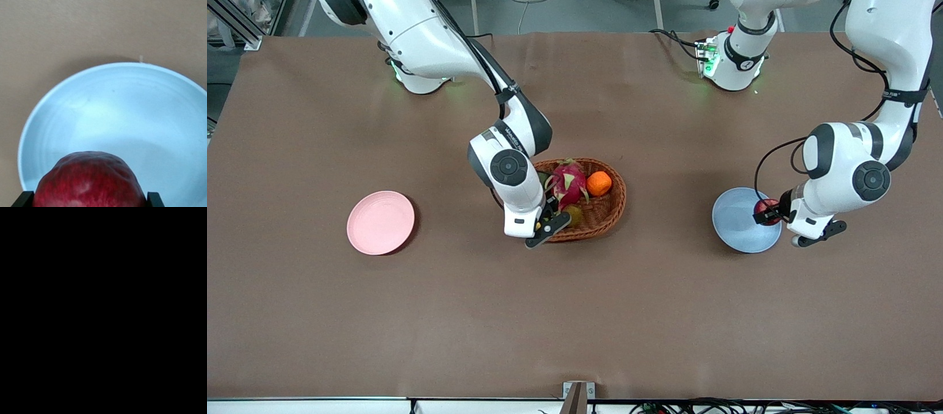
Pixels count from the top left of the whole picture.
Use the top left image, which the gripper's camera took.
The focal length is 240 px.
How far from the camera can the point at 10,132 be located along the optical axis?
0.787ft

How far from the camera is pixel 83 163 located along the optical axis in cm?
13.5

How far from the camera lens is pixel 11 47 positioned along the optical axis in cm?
21.9

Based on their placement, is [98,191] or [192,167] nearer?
[98,191]

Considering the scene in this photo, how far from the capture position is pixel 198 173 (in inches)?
8.97

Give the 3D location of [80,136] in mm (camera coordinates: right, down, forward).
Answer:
(-23, 33, 232)

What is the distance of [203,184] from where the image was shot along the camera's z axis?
0.23 m

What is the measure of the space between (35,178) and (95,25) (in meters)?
0.16

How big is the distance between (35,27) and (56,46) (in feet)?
0.08

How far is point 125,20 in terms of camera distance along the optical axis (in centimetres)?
20.8

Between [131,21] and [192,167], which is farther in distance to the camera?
[192,167]

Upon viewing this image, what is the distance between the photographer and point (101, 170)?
130 millimetres

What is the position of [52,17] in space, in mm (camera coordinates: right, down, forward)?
(-44, -74, 211)

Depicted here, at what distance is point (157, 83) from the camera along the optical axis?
209 millimetres

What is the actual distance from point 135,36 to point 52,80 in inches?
3.36

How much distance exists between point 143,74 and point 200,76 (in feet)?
0.18

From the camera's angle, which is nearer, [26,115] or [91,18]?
[91,18]

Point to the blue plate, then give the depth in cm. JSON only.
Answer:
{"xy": [164, 129], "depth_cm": 22.4}
